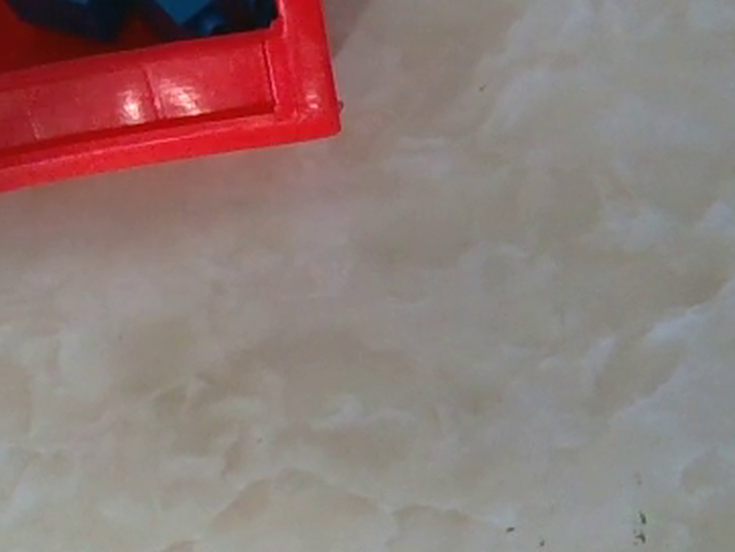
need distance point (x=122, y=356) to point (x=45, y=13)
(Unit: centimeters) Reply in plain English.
Estimated: 10.6 centimetres.
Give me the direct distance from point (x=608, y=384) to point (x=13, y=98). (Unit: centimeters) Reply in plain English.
Around 16.6 centimetres, point to point.
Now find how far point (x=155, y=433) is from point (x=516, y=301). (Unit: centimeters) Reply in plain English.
Around 10.3 centimetres, point to point.
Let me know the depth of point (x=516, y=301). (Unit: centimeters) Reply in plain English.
21.5 centimetres.
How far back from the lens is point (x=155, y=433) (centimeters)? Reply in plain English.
The depth is 21.0 centimetres.
